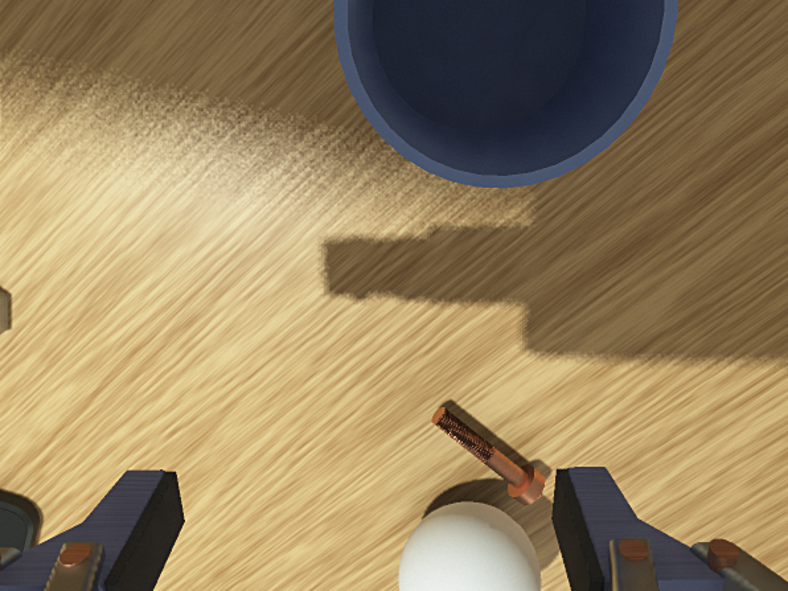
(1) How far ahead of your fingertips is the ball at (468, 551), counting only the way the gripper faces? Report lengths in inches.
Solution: About 2.9in, forward only.
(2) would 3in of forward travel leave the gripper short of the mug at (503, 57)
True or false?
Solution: true
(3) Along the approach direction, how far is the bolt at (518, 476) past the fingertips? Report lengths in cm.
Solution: That'd be 10.5cm.
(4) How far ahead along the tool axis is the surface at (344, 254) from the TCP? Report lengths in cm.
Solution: Something like 11.8cm.
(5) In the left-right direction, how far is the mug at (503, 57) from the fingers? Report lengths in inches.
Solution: For the mug at (503, 57): 1.5in right.
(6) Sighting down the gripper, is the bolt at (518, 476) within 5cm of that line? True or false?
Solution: false
